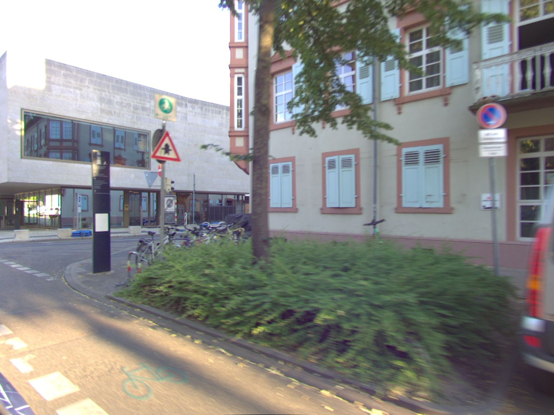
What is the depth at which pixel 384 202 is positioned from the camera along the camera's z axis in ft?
33.2

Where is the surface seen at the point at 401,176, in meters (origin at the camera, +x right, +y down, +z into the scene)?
(3.49, -0.84, 9.81)

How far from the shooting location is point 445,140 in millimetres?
9070

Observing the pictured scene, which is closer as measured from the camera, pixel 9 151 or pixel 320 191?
pixel 320 191

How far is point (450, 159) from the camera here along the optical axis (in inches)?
354

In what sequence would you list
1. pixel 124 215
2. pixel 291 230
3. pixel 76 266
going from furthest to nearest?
pixel 124 215, pixel 291 230, pixel 76 266

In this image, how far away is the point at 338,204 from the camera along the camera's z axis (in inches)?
434

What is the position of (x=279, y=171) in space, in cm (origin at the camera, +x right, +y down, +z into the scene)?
(8, -129, 1265)

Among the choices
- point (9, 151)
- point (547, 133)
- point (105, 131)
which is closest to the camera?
point (547, 133)

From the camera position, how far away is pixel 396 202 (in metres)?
9.93

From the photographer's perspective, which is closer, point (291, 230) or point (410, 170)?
point (410, 170)

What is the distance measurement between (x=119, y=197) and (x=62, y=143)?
10.2 m

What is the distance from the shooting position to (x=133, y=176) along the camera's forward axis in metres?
24.8

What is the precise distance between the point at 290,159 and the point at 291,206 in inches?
65.4

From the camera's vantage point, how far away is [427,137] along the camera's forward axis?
9359mm

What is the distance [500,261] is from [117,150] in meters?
36.8

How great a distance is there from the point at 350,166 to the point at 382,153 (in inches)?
41.1

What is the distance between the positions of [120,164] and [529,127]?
3716cm

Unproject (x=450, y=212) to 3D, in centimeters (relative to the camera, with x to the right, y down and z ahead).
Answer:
(447, 12, 898)

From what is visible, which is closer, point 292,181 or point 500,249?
point 500,249

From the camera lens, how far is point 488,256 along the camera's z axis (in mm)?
8418

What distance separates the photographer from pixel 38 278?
25.5 ft

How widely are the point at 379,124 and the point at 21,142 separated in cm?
2143
